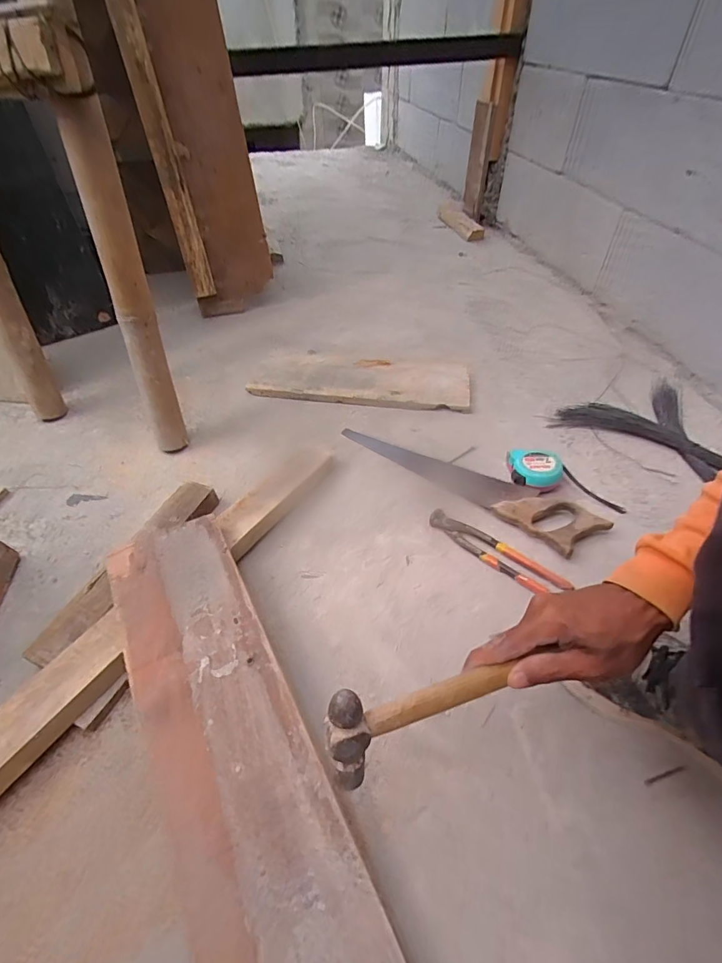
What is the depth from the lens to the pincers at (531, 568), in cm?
64.0
